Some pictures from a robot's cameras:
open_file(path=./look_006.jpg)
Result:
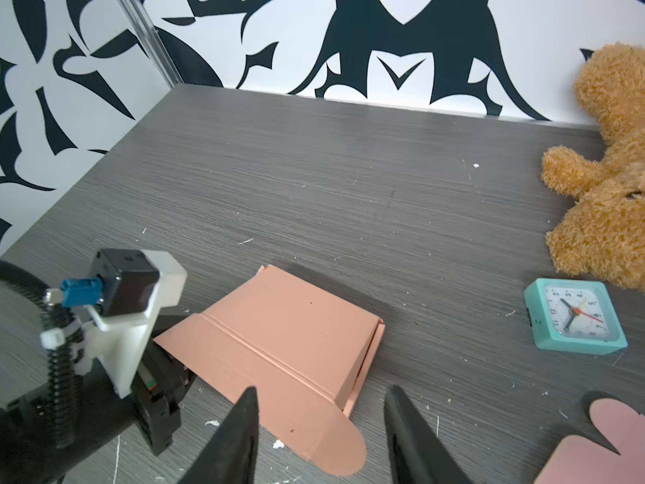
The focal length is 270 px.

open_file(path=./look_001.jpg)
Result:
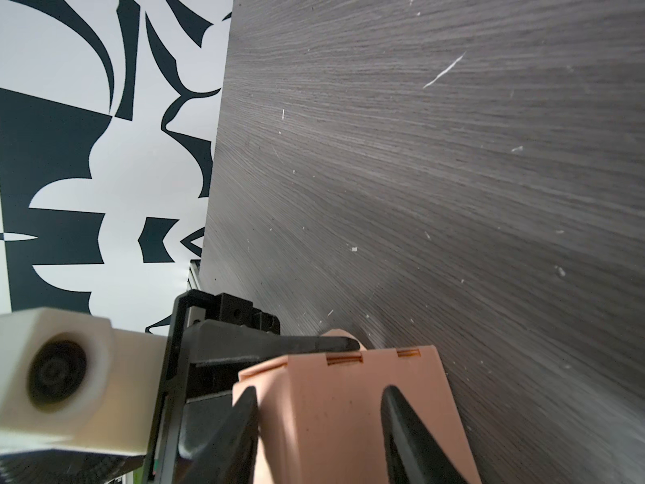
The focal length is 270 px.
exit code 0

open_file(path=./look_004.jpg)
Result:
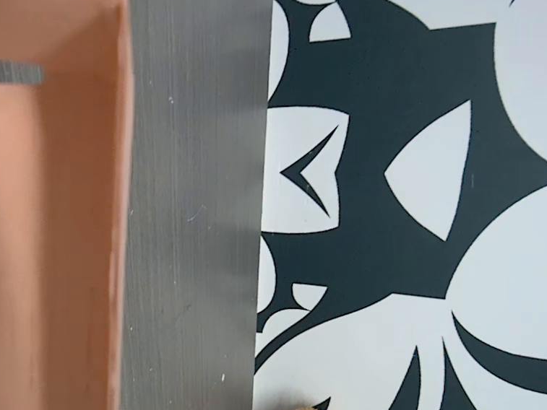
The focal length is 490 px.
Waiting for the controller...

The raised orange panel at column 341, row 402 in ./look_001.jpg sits 97 mm from the camera.
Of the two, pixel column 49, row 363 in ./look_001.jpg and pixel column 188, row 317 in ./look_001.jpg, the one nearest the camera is pixel column 49, row 363 in ./look_001.jpg.
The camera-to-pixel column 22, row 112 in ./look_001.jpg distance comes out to 405 mm.
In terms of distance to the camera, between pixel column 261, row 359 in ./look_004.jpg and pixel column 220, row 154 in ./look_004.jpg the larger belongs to pixel column 261, row 359 in ./look_004.jpg.
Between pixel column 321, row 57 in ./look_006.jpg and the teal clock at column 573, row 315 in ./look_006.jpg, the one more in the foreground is the teal clock at column 573, row 315 in ./look_006.jpg.
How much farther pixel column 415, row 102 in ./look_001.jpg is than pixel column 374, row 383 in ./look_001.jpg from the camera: 57 mm.
